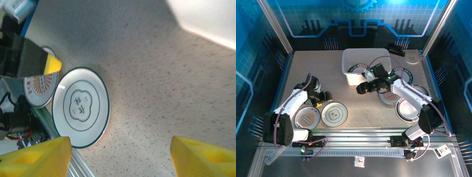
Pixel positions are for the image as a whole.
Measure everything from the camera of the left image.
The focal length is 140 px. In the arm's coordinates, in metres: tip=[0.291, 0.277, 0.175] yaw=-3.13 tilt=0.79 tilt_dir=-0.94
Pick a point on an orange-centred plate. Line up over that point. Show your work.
Orange-centred plate: pixel (41, 86)
Going straight down, the gripper lands at: (171, 124)
Gap right in the picture ≈ -0.363 m
Gap up in the picture ≈ 0.098 m
Picture right, in the arm's axes = (cos(yaw), sin(yaw)) = (cos(-3.13), sin(-3.13)) = (-1.000, -0.012)
Picture up, in the arm's axes = (-sin(yaw), cos(yaw)) = (0.012, -1.000)
Move = gap right × picture right + gap up × picture up = -0.363 × (-1.000, -0.012) + 0.098 × (0.012, -1.000) = (0.364, -0.094) m
New position = tip + move = (0.291, 0.277) + (0.364, -0.094) = (0.655, 0.183) m
Length of the move = √(0.364² + (-0.094)²) = 0.376 m
Lined up to begin with (within 0.02 m)? 0.376 ≥ 0.02, so no
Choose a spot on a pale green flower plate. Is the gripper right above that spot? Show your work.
Pale green flower plate: pixel (81, 107)
Going straight down, the gripper lands at: (171, 124)
Gap right in the picture ≈ -0.194 m
Gap up in the picture ≈ 0.033 m
Picture right, in the arm's axes = (cos(yaw), sin(yaw)) = (cos(-3.13), sin(-3.13)) = (-1.000, -0.012)
Picture up, in the arm's axes = (-sin(yaw), cos(yaw)) = (0.012, -1.000)
Move = gap right × picture right + gap up × picture up = -0.194 × (-1.000, -0.012) + 0.033 × (0.012, -1.000) = (0.194, -0.031) m
New position = tip + move = (0.291, 0.277) + (0.194, -0.031) = (0.485, 0.246) m
Length of the move = √(0.194² + (-0.031)²) = 0.196 m
Lined up (within 0.02 m)? 0.196 ≥ 0.02, so no
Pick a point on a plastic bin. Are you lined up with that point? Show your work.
Plastic bin: pixel (206, 18)
Going straight down, the gripper lands at: (171, 124)
Gap right in the picture ≈ 0.059 m
Gap up in the picture ≈ 0.117 m
Picture right, in the arm's axes = (cos(yaw), sin(yaw)) = (cos(-3.13), sin(-3.13)) = (-1.000, -0.012)
Picture up, in the arm's axes = (-sin(yaw), cos(yaw)) = (0.012, -1.000)
Move = gap right × picture right + gap up × picture up = 0.059 × (-1.000, -0.012) + 0.117 × (0.012, -1.000) = (-0.058, -0.118) m
New position = tip + move = (0.291, 0.277) + (-0.058, -0.118) = (0.233, 0.159) m
Length of the move = √((-0.058)² + (-0.118)²) = 0.131 m
Lined up (within 0.02 m)? 0.131 ≥ 0.02, so no
